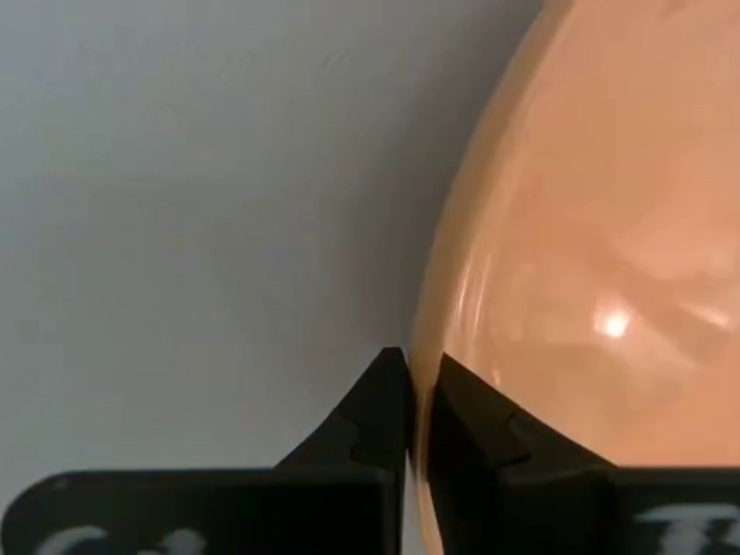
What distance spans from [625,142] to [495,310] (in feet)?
0.161

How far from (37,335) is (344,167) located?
3.25 inches

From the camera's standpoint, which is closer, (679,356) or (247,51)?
(247,51)

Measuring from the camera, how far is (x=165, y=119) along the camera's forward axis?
0.358ft

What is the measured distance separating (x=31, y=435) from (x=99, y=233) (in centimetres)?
5.1

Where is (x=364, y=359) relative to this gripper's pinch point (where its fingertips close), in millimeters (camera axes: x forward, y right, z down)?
(44, -10, 5)

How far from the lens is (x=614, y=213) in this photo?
119mm

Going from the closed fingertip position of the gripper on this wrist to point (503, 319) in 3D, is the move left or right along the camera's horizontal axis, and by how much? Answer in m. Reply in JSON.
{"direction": "right", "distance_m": 0.022}

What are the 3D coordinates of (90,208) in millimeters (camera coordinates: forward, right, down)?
(107, -61, -15)

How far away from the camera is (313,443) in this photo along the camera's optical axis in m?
0.065

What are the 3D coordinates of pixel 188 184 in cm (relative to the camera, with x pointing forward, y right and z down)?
(11.5, -4.2, -2.2)

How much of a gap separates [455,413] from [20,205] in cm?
9.5

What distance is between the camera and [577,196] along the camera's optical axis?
0.115 meters

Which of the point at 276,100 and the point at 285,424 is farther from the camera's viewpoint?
the point at 285,424

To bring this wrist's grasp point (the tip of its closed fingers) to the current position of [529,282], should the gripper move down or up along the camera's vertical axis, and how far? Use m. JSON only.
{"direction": "up", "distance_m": 0.019}

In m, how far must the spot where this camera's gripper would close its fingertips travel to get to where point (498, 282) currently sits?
0.028

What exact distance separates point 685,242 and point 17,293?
0.521 ft

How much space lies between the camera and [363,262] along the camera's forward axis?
14.3 centimetres

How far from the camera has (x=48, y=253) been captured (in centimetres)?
10.6

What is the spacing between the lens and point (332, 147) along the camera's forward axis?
0.424 ft

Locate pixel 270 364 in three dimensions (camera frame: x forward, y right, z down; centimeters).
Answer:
(13.9, -2.8, 2.4)

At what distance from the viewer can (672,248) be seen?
0.418 feet

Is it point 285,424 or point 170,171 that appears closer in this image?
point 170,171

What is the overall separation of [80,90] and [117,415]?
0.076m

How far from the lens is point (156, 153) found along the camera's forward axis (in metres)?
0.110
